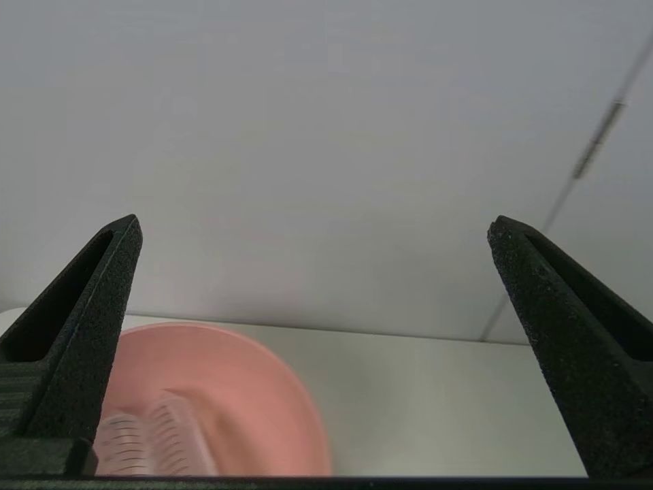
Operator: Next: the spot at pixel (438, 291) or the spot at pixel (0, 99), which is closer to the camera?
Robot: the spot at pixel (0, 99)
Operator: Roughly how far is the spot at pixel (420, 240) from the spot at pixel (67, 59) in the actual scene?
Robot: about 0.229 m
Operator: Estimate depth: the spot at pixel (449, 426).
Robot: about 0.306 m
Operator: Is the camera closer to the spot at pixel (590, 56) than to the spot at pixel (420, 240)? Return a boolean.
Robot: true
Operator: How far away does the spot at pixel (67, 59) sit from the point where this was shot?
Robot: about 0.202 m
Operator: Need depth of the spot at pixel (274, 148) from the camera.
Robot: about 0.243 m
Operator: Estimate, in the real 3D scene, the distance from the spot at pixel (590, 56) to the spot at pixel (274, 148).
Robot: about 0.161 m
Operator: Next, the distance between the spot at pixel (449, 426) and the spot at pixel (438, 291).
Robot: about 0.092 m
